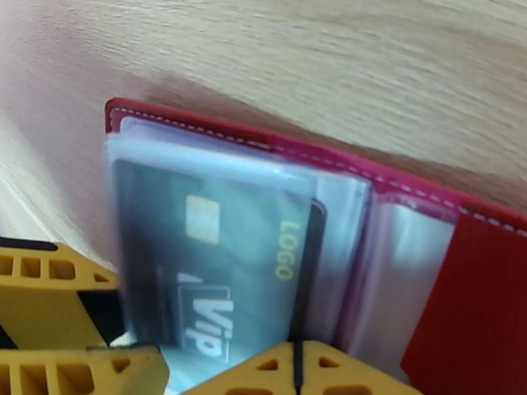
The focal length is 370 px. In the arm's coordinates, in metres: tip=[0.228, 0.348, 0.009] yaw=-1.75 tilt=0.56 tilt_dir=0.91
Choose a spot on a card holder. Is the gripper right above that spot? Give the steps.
Card holder: pixel (516, 340)
Going straight down, the gripper lands at: (313, 346)
Offset right in the image ≈ 0.052 m
Offset up in the image ≈ 0.020 m
Image right, in the arm's axes = (cos(yaw), sin(yaw)) = (cos(-1.75), sin(-1.75)) = (-0.178, -0.984)
Image up, in the arm's axes = (-sin(yaw), cos(yaw)) = (0.984, -0.178)
Move = offset right · image right + offset up · image up = 0.052 · (-0.178, -0.984) + 0.020 · (0.984, -0.178) = (0.010, -0.055) m
Target = tip + move = (0.228, 0.348) + (0.010, -0.055) = (0.238, 0.293) m
Length of the move = √(0.010² + (-0.055)²) = 0.056 m
Lined up (within 0.02 m)? 0.056 ≥ 0.02, so no
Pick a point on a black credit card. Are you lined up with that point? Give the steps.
Black credit card: pixel (220, 253)
Going straight down, the gripper lands at: (313, 346)
Offset right in the image ≈ -0.019 m
Offset up in the image ≈ 0.030 m
Image right, in the arm's axes = (cos(yaw), sin(yaw)) = (cos(-1.75), sin(-1.75)) = (-0.178, -0.984)
Image up, in the arm's axes = (-sin(yaw), cos(yaw)) = (0.984, -0.178)
Move = offset right · image right + offset up · image up = -0.019 · (-0.178, -0.984) + 0.030 · (0.984, -0.178) = (0.033, 0.013) m
Target = tip + move = (0.228, 0.348) + (0.033, 0.013) = (0.261, 0.361) m
Length of the move = √(0.033² + 0.013²) = 0.035 m
Lined up (within 0.02 m)? 0.035 ≥ 0.02, so no
